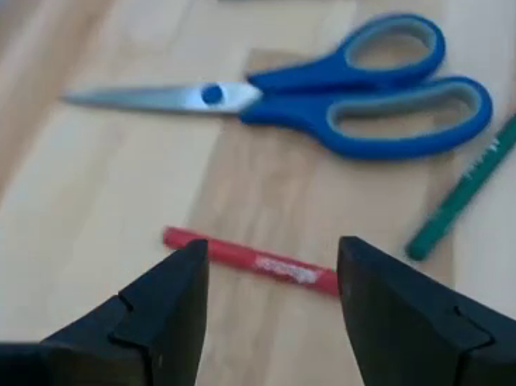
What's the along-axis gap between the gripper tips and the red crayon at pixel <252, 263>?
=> 5.3 centimeters.
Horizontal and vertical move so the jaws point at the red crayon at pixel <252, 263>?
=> Left by 0.3 centimeters; down by 3.2 centimeters.
